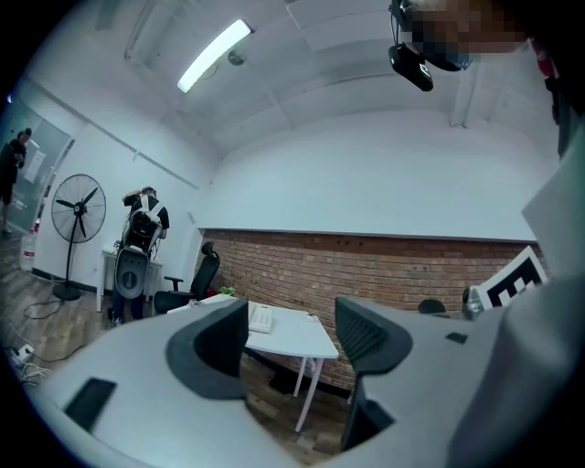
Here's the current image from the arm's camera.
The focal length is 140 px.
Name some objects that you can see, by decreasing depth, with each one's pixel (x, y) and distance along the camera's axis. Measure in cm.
black office chair: [207, 260]; 153.3 cm
white keyboard: [260, 316]; 64.7 cm

